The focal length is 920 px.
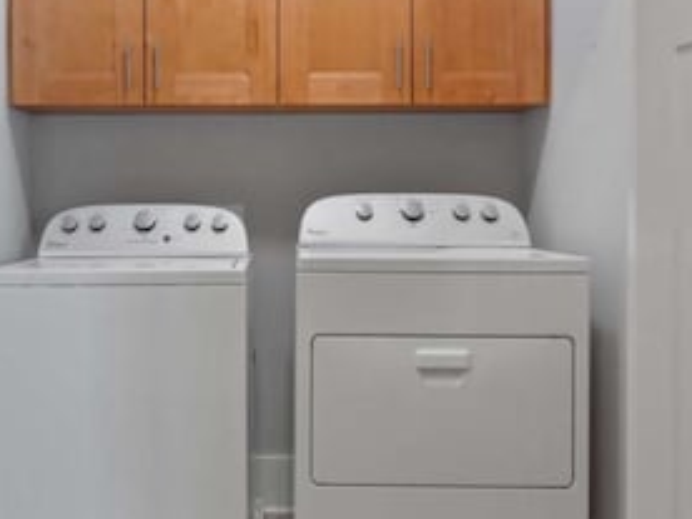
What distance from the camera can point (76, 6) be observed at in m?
2.47

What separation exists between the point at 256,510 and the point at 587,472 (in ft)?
3.50

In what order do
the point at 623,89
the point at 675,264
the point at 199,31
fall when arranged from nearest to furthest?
1. the point at 675,264
2. the point at 623,89
3. the point at 199,31

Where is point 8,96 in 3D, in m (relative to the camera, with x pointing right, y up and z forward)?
(-0.93, 0.45, 2.48)

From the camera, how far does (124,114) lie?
283cm

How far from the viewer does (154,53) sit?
8.18 feet

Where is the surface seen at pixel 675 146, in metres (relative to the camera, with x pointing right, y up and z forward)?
(0.51, 0.18, 1.47)

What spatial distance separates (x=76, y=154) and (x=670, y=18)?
191 centimetres

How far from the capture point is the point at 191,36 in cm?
249

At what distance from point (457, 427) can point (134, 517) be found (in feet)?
2.51

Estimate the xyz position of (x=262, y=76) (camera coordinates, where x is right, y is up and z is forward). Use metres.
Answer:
(-0.23, 0.51, 2.52)

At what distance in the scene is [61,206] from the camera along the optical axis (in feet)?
9.28

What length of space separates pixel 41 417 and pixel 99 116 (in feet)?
3.59

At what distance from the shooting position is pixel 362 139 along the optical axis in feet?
9.49

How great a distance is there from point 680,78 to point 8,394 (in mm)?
1552

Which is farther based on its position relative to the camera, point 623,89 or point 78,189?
point 78,189

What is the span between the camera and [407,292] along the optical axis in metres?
2.10

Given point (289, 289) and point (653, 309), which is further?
point (289, 289)

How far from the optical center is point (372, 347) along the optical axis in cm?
210

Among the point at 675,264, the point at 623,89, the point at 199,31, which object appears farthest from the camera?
the point at 199,31

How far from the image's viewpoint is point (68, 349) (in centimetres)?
209

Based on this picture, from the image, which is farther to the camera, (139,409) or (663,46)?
(139,409)

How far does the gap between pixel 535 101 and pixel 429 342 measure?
2.79ft
